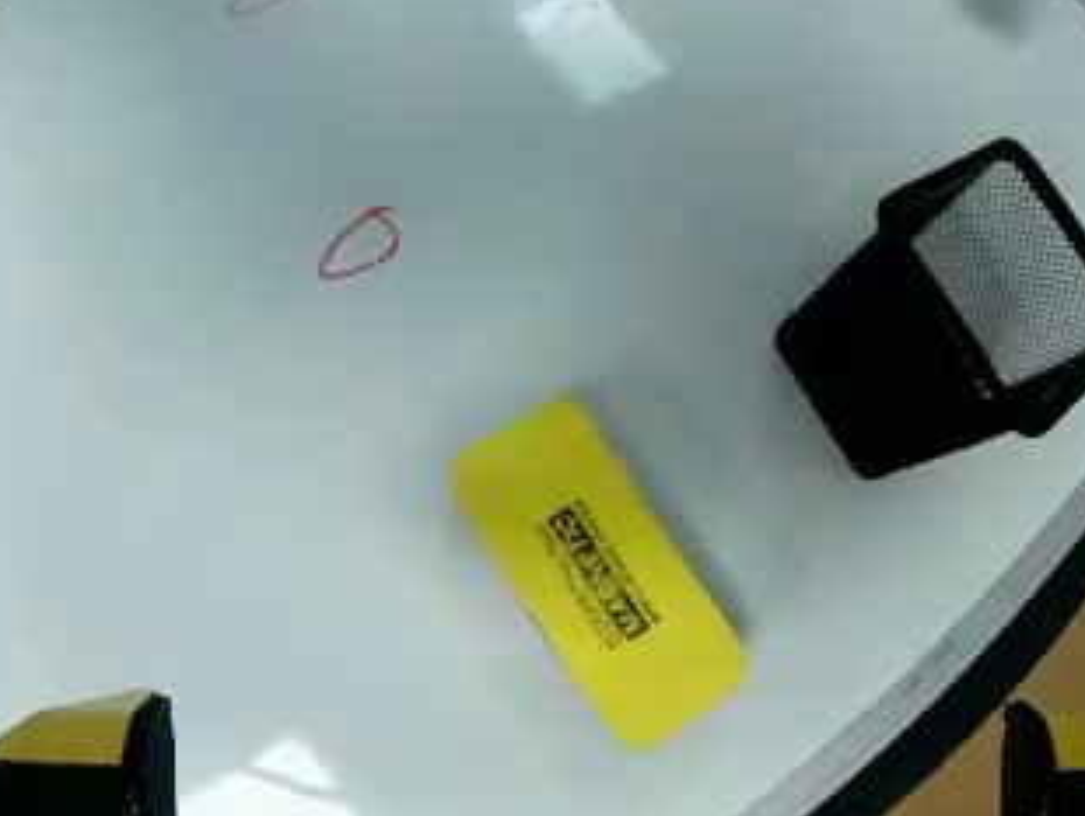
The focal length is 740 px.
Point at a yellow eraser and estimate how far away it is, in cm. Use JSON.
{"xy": [575, 534], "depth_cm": 22.3}
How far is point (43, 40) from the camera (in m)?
0.282
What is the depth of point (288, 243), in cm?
26.6
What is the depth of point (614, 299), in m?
0.276
